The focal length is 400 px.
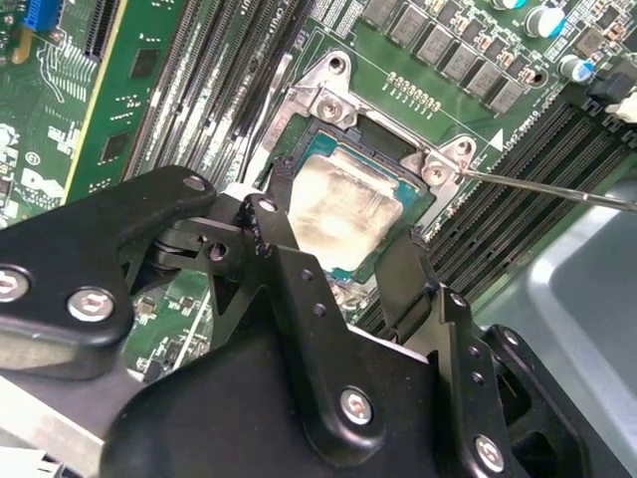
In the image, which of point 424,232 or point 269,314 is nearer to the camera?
point 269,314

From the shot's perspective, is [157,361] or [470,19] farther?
[157,361]

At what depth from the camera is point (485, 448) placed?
2.64 inches

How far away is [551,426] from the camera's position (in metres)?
0.089

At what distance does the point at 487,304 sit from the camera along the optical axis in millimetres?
187

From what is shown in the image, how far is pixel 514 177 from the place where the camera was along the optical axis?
0.498ft

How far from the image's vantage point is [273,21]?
0.124 meters

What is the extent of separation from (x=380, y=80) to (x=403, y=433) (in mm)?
109

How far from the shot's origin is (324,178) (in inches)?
5.72

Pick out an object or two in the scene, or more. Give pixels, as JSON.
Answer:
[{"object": "thin locking lever", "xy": [547, 186]}]

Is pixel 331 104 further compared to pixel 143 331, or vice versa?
pixel 143 331

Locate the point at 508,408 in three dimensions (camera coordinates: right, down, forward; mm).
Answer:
(48, 43, 99)

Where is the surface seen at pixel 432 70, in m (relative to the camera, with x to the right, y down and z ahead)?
(0.039, -0.056, 0.132)

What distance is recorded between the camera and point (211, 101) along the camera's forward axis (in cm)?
13.6

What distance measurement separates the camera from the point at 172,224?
0.304 feet

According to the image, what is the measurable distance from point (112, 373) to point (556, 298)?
0.539 ft

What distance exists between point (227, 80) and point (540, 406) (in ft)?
0.431

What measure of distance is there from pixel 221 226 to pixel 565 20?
125 millimetres
